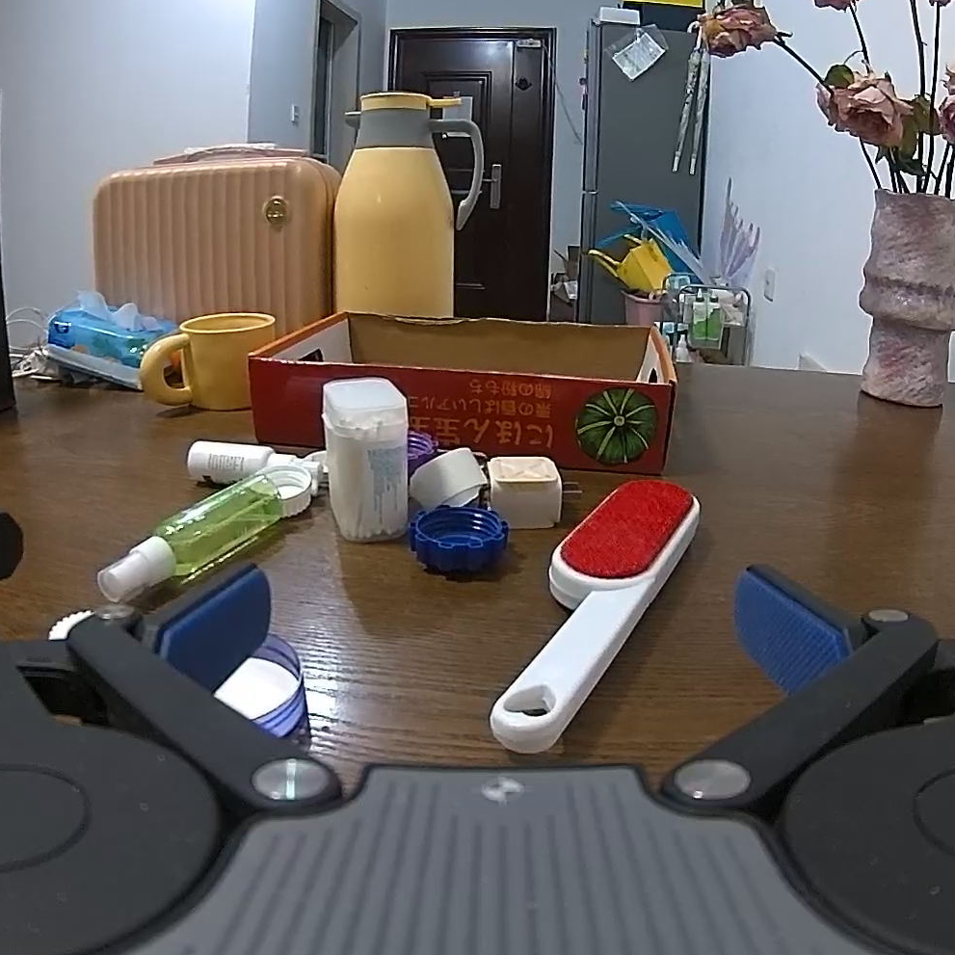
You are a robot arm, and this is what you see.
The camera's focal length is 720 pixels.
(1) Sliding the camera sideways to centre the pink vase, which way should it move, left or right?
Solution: right
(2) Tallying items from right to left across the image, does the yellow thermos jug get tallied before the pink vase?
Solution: no
